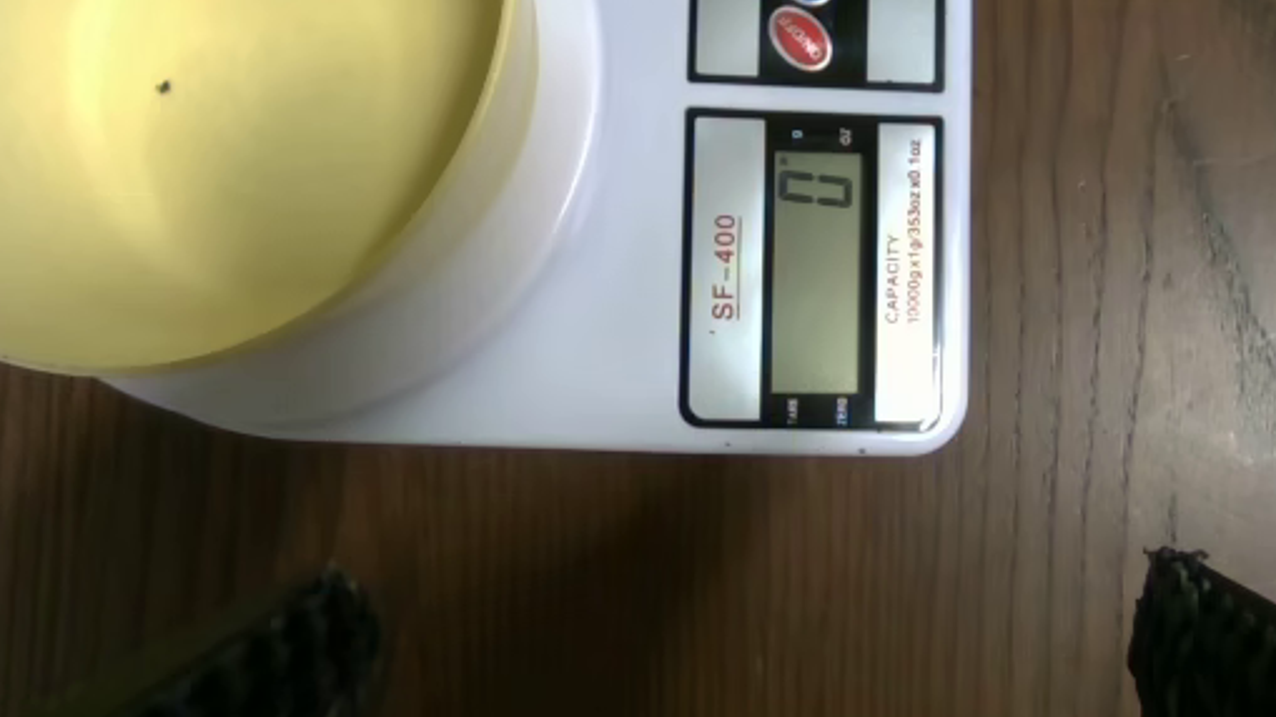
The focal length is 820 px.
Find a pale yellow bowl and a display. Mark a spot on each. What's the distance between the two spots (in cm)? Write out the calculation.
Pale yellow bowl: at (236, 33), depth ~ 16.0 cm
Display: at (815, 176), depth ~ 17.6 cm
Gap in the image plane ~ 11.9 cm
Depth gap = 17.6 - 16.0 = 1.6 cm
Straight-line distance = sqrt(gap in the image plane**2 + depth gap**2) = sqrt(11.9**2 + 1.6**2) = 12.0 cm
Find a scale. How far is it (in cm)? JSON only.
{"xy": [715, 251], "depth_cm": 17.5}
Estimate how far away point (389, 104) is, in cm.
15.1
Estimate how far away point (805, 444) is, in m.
0.17
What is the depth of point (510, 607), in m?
0.19
